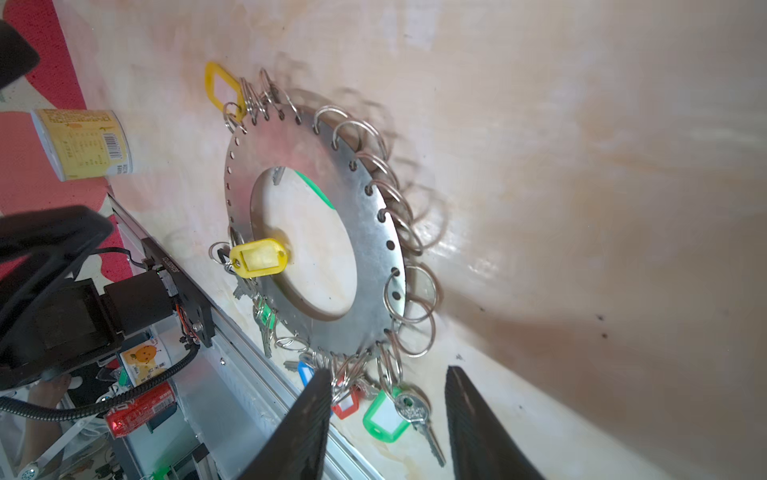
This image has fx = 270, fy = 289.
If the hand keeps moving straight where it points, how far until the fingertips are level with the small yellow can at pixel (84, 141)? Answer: 25.7 cm ahead.
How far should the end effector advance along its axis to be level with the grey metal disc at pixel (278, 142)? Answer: 8.0 cm in the pointing direction.
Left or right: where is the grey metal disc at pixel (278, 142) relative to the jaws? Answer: Left.
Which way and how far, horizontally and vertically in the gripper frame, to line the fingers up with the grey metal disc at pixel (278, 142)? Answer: The in-plane displacement from the gripper axis to the grey metal disc at pixel (278, 142) amounts to 5.4 cm to the left and 6.3 cm up.
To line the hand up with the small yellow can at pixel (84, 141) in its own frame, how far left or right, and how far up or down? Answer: Go 34.2 cm to the left and 3.3 cm up.
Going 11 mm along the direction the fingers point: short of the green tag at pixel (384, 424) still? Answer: yes
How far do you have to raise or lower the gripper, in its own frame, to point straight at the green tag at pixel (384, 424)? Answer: The up/down move of the end effector in its own frame that lines it up with the green tag at pixel (384, 424) is 7.3 cm down.
